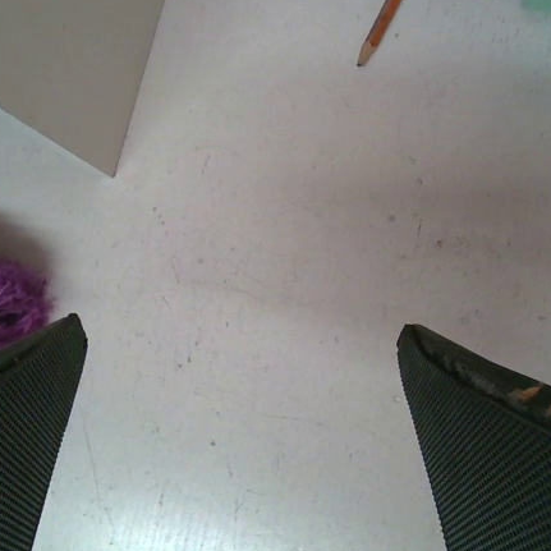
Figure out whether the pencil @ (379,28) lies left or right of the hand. It's right for the pencil @ (379,28).
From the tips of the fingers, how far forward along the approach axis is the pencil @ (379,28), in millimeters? That'd be 188 millimeters.
